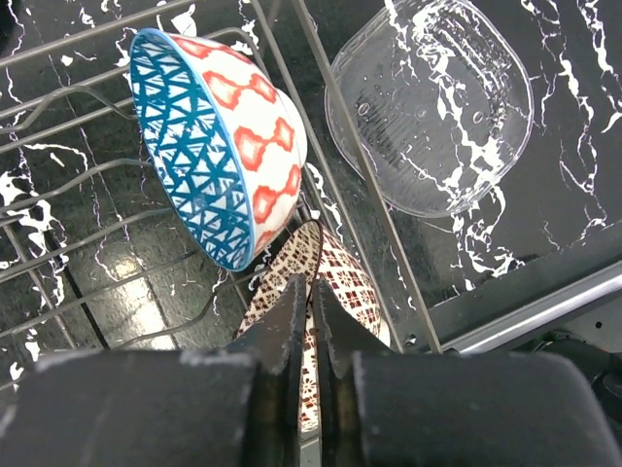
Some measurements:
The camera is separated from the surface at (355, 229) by 28.5 cm.
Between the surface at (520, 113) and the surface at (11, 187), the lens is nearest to the surface at (11, 187).
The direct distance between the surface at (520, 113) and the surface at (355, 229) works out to 16.2 cm.
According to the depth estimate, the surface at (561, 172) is 30.8 cm from the camera.
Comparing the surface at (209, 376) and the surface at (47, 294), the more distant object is the surface at (47, 294).
